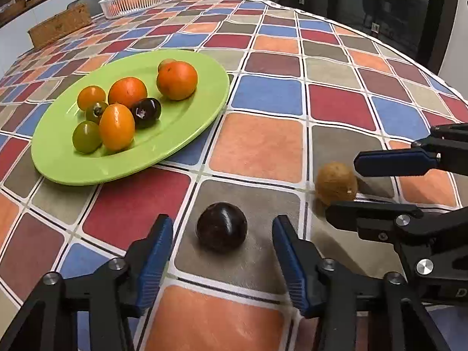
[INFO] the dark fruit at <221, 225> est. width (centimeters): 2.7
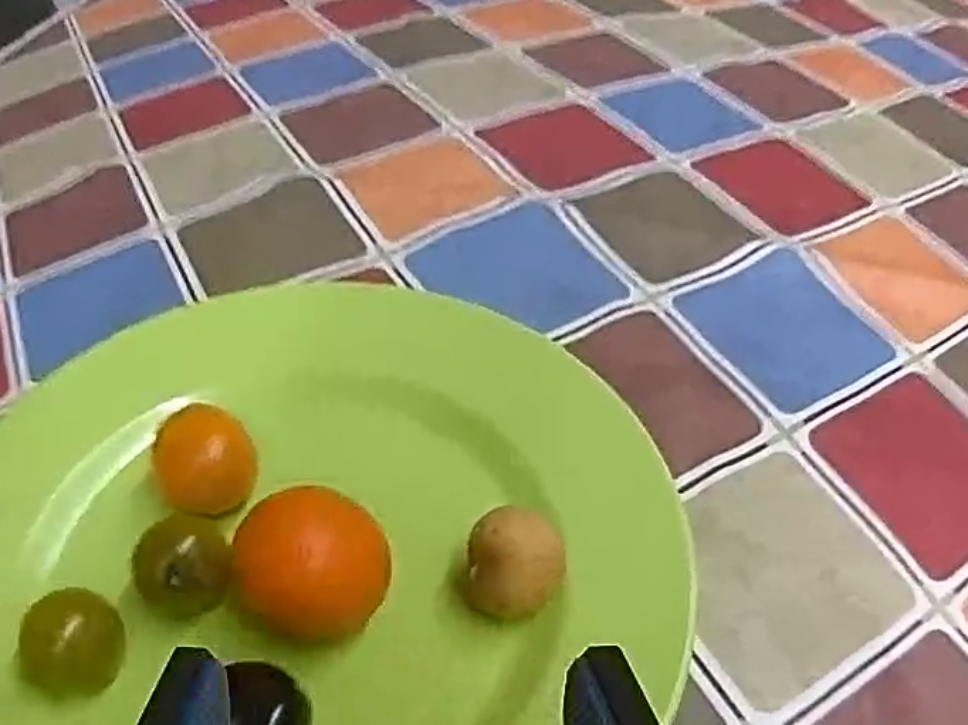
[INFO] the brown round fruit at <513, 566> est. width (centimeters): 2.5
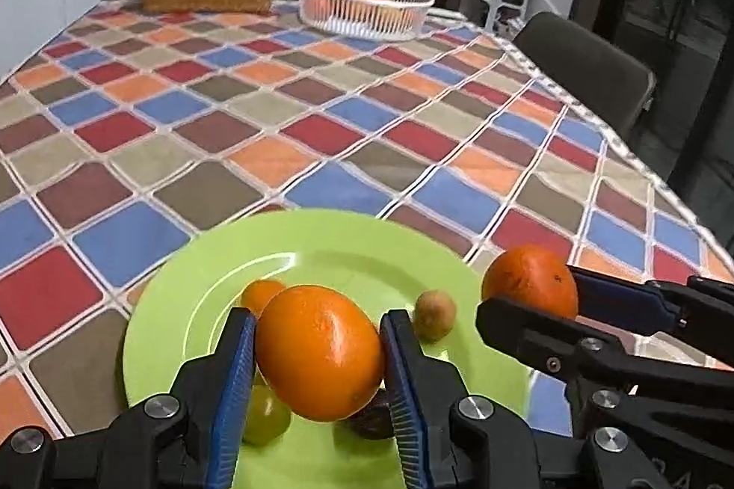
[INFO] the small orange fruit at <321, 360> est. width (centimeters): 3.3
